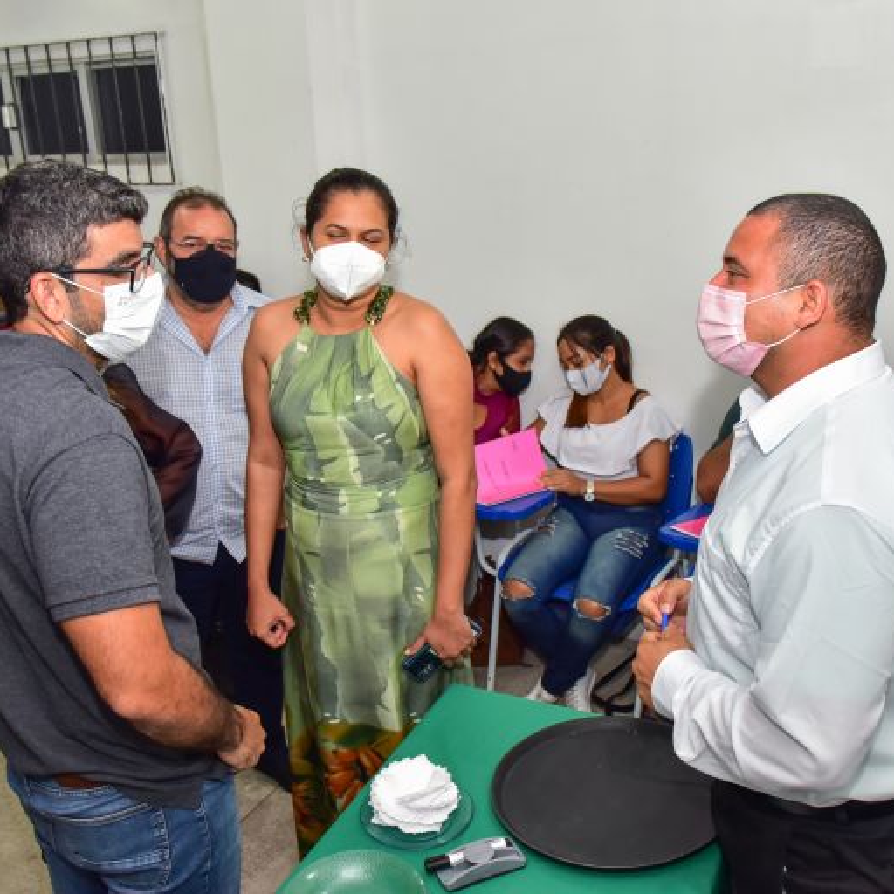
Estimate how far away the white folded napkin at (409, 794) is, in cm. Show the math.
Edges: (369, 794), (460, 794)
Physical size ≈ 13.1 cm
Size in pixels = 460 - 369 = 91 px
Focal length ≈ 900 px
Distance = focal length * physical size / size in pixels = 900 * 13.1 / 91 = 129.6 cm
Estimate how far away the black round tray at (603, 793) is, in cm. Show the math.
Edges: (492, 793), (709, 793)
Physical size ≈ 32.2 cm
Size in pixels = 709 - 492 = 217 px
Distance = focal length * physical size / size in pixels = 900 * 32.2 / 217 = 133.5 cm
